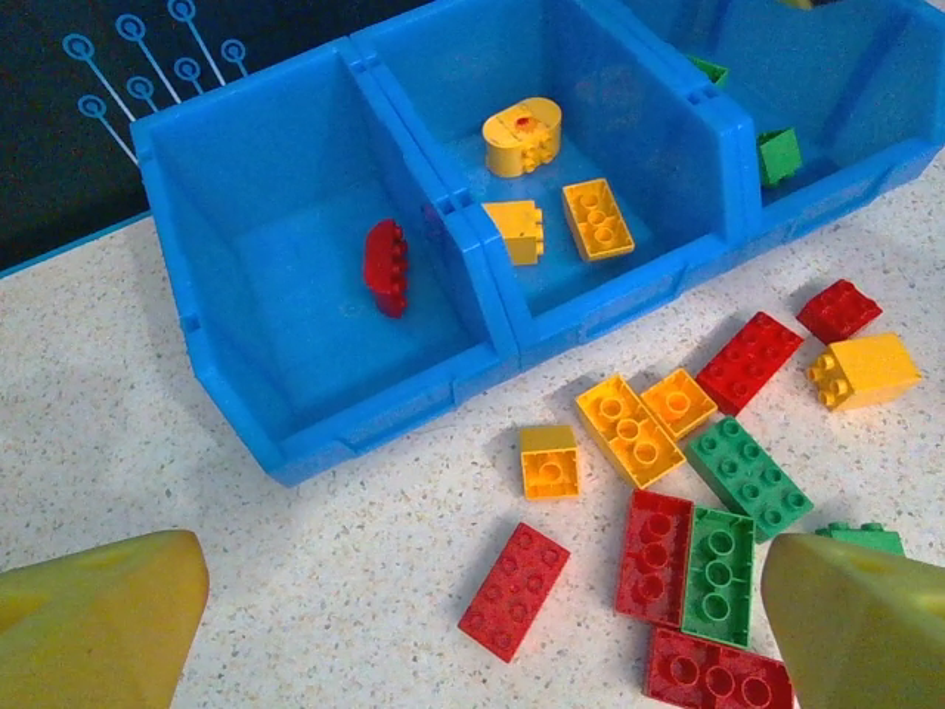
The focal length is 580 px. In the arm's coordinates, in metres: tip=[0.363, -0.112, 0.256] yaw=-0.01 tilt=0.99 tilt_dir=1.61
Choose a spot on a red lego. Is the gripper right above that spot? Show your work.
Red lego: at (504, 609)
Going straight down, the gripper lands at: (518, 642)
Error right in the image ≈ -0.007 m
Error up in the image ≈ 0.016 m
Image right, in the arm's axes = (cos(yaw), sin(yaw)) = (cos(-0.01), sin(-0.01)) = (1.000, -0.010)
Image up, in the arm's axes = (-sin(yaw), cos(yaw)) = (0.010, 1.000)
Move = error right · image right + error up · image up = -0.007 · (1.000, -0.010) + 0.016 · (0.010, 1.000) = (-0.007, 0.016) m
Goal = tip + move = (0.363, -0.112) + (-0.007, 0.016) = (0.356, -0.096) m
Length of the move = √((-0.007)² + 0.016²) = 0.017 m
Lined up (within 0.02 m)? 0.017 < 0.02, so yes
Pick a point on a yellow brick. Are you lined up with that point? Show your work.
Yellow brick: at (601, 235)
Going straight down, the gripper lands at: (518, 642)
Error right in the image ≈ 0.065 m
Error up in the image ≈ 0.251 m
Image right, in the arm's axes = (cos(yaw), sin(yaw)) = (cos(-0.01), sin(-0.01)) = (1.000, -0.010)
Image up, in the arm's axes = (-sin(yaw), cos(yaw)) = (0.010, 1.000)
Move = error right · image right + error up · image up = 0.065 · (1.000, -0.010) + 0.251 · (0.010, 1.000) = (0.068, 0.250) m
Goal = tip + move = (0.363, -0.112) + (0.068, 0.250) = (0.431, 0.138) m
Length of the move = √(0.068² + 0.250²) = 0.259 m
Lined up (within 0.02 m)? 0.259 ≥ 0.02, so no
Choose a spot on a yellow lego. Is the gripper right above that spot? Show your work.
Yellow lego: at (858, 372)
Going straight down, the gripper lands at: (518, 642)
Error right in the image ≈ 0.196 m
Error up in the image ≈ 0.134 m
Image right, in the arm's axes = (cos(yaw), sin(yaw)) = (cos(-0.01), sin(-0.01)) = (1.000, -0.010)
Image up, in the arm's axes = (-sin(yaw), cos(yaw)) = (0.010, 1.000)
Move = error right · image right + error up · image up = 0.196 · (1.000, -0.010) + 0.134 · (0.010, 1.000) = (0.197, 0.132) m
Goal = tip + move = (0.363, -0.112) + (0.197, 0.132) = (0.560, 0.020) m
Length of the move = √(0.197² + 0.132²) = 0.237 m
Lined up (within 0.02 m)? 0.237 ≥ 0.02, so no
